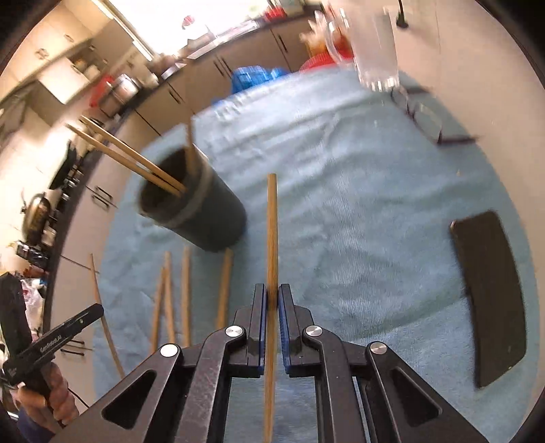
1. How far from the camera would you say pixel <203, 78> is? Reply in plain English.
Looking through the camera, pixel <203, 78> is about 1014 millimetres away.
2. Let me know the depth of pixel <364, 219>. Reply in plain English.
Relative to the camera, pixel <364, 219> sits at a depth of 190 millimetres.
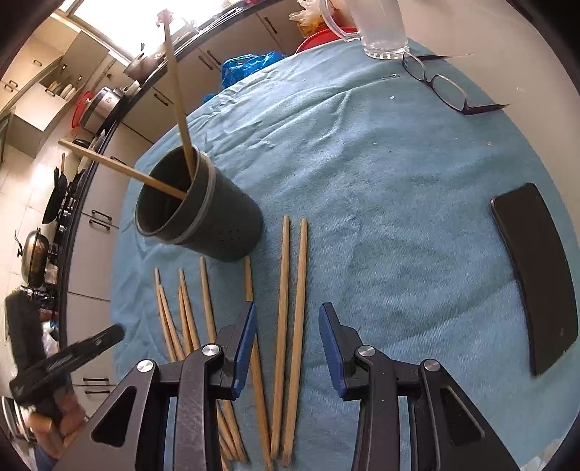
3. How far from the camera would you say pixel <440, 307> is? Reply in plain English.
Looking through the camera, pixel <440, 307> is about 133 millimetres away.
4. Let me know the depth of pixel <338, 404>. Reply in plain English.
Relative to the camera, pixel <338, 404> sits at a depth of 144 millimetres.
